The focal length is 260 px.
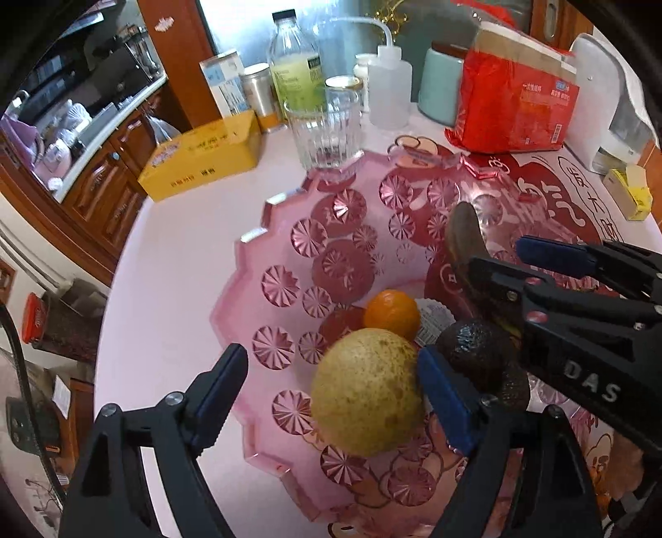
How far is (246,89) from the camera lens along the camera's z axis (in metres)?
0.28

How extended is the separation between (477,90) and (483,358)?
0.30 m

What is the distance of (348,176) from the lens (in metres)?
0.19

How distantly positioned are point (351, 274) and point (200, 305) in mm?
149

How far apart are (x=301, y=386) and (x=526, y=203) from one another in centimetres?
22.9

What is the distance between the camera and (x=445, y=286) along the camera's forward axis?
0.673 feet

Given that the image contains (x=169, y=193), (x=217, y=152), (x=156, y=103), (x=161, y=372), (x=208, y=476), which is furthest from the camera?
(x=156, y=103)

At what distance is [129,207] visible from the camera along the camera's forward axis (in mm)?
964

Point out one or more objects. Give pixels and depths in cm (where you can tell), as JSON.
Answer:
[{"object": "squeeze bottle", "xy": [389, 91], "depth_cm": 27.1}, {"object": "red bag", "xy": [517, 103]}, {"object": "ribbed drinking glass", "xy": [325, 128]}, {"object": "dark avocado", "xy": [476, 351], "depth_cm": 12.8}, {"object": "speckled yellow pear", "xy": [368, 393], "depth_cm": 10.5}, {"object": "yellow box", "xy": [202, 157], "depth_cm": 27.5}]

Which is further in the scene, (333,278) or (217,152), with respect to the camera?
(217,152)

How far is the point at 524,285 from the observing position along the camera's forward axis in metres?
0.08

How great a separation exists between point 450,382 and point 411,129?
14.37 inches

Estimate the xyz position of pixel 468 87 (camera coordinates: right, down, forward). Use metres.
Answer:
(0.174, -0.242, 0.214)

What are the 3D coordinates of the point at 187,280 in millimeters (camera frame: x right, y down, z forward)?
(-151, 0, 241)

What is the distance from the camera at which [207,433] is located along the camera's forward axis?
0.215 feet

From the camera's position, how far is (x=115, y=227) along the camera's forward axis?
86.9cm

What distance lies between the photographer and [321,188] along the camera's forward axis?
190mm
